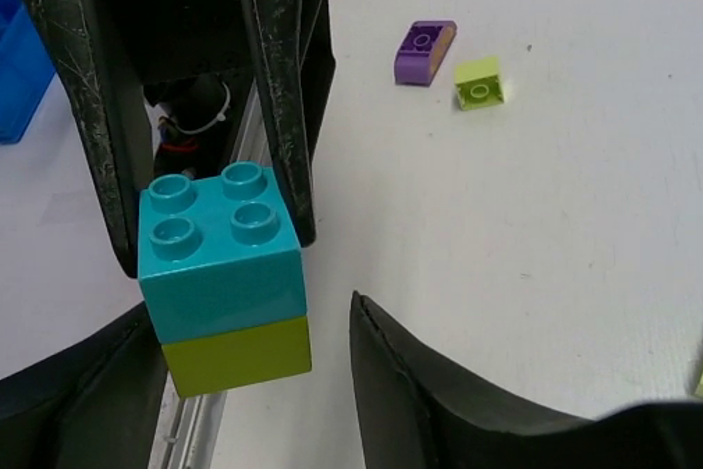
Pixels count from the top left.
Q1. Suppose the cyan lego at (220, 259) gets nudged to the left in the picture; would it end up more centred?
A1. no

Q2. If the picture loses rows of pixels from its bottom, does the purple brick at (425, 46) outlast the cyan lego at (220, 259)?
A2. yes

Q3. Scanning the image right to left, which of the purple brick at (425, 46) or the lime green brick at (266, 352) would the arm reach last?
A3. the lime green brick

Q4. Of the statements the lime green brick at (266, 352) is nearer or the purple brick at (425, 46) is nearer, regarding closeness to the lens, which one is an error?
A4. the purple brick is nearer

Q5. Cropping away the half of the image without the cyan lego at (220, 259), which half would be kept, right or left?
A5. left

Q6. A laser rangefinder at the camera fires one pulse that strikes both the purple brick at (425, 46) and the lime green brick at (266, 352). Does the reflection off the purple brick at (425, 46) come back later?
A6. yes

